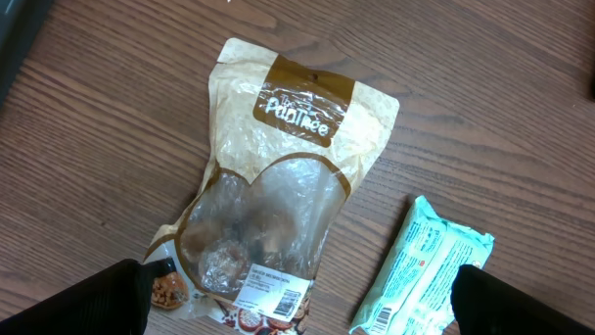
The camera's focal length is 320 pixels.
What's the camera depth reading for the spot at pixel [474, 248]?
approximately 0.259m
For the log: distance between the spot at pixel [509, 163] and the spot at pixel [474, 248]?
approximately 0.090m
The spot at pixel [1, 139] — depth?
approximately 0.254m
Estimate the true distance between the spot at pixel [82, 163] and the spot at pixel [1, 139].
approximately 0.065m
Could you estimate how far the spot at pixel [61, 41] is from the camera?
approximately 0.257m
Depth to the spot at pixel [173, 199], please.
approximately 0.265m
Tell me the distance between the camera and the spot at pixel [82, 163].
approximately 0.259m
